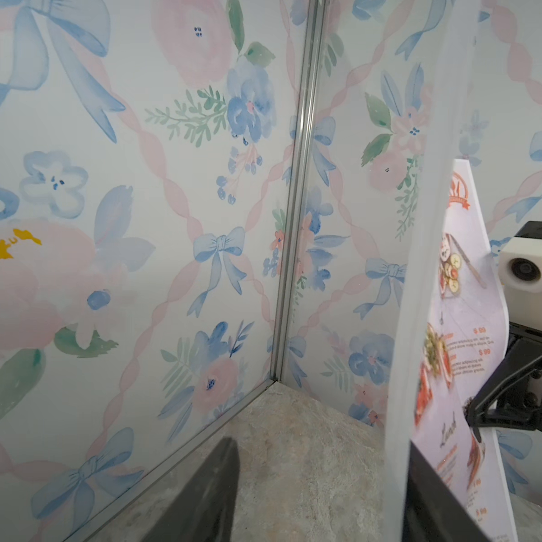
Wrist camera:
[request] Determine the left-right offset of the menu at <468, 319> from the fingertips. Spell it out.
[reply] Right by ten centimetres
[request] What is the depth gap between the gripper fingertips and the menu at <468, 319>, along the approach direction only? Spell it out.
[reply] Ten centimetres
